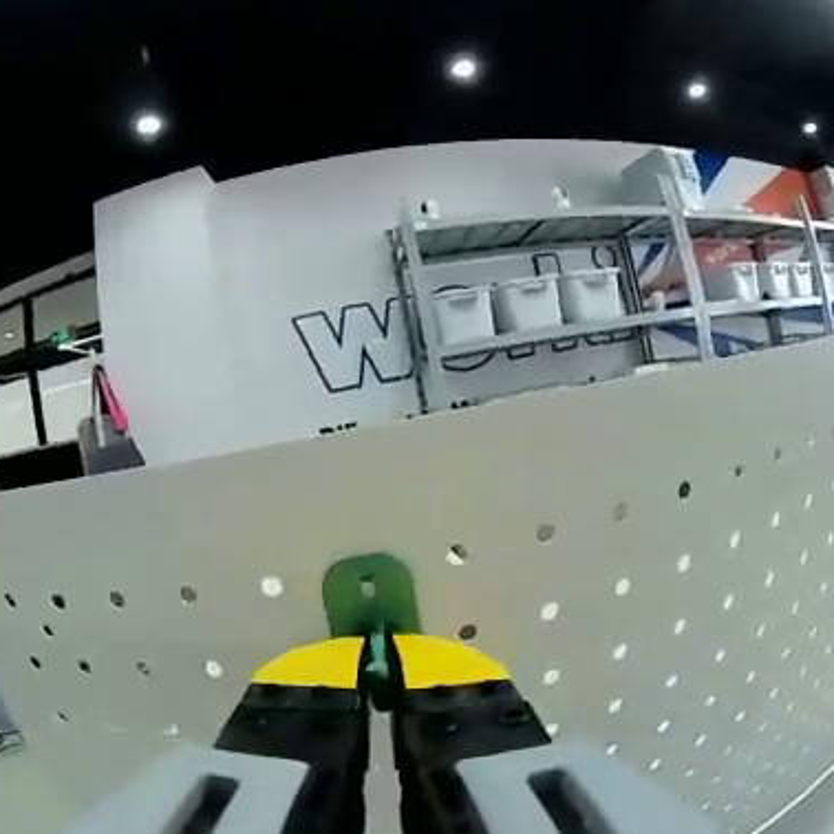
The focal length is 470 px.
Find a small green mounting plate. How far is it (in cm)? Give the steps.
Pixel: (369, 592)
Opposite edges: (323, 599), (413, 591)
Apparent size = √((413 − 323)² + (599 − 591)²) = 90 px
Physical size ≈ 2.5 cm
Depth = focal length × physical size / apparent size = 470 × 2.5 / 90 = 13.1 cm
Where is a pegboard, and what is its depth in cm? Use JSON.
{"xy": [698, 554], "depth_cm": 12.4}
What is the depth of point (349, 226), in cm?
252.1
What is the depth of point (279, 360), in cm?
252.8
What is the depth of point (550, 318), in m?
1.993
